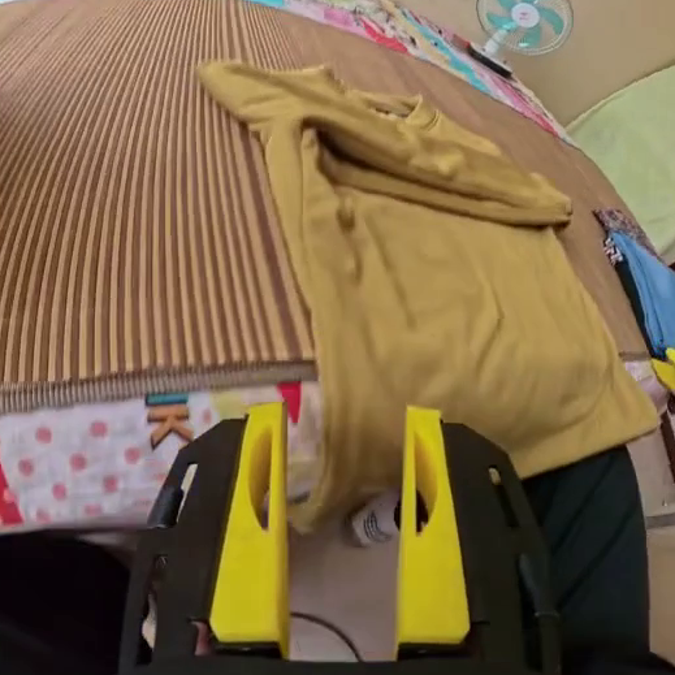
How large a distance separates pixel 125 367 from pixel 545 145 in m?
1.308

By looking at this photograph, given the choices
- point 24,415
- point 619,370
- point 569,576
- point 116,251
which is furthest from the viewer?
point 619,370

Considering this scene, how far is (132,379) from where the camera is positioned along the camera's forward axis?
222 mm

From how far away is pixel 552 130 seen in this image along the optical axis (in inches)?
47.29

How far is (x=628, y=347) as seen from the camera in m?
0.645

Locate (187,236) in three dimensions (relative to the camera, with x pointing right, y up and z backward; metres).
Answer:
(-0.125, 0.089, -0.297)

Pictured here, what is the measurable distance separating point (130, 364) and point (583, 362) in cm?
52.1

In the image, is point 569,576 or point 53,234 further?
point 569,576

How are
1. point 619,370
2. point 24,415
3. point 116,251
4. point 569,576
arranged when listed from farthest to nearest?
point 619,370 → point 569,576 → point 116,251 → point 24,415

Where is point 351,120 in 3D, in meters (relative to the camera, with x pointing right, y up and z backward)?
(0.015, 0.270, -0.421)

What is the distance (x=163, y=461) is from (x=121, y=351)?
7.9 cm

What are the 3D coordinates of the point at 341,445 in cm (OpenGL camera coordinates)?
(0.3, -8.2, -27.1)

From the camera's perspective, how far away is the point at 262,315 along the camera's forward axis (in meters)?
0.283

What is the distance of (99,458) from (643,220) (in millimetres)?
2670

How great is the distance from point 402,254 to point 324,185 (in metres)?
0.105

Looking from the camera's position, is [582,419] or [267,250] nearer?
[267,250]

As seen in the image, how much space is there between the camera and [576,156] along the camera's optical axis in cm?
117.9

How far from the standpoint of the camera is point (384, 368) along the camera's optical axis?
0.297 m

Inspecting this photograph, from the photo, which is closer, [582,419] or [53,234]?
[53,234]

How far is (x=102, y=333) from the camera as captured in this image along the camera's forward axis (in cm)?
22.7

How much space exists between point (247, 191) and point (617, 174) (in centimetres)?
256.1

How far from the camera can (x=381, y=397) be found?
288 mm

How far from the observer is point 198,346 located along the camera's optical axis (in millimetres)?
249
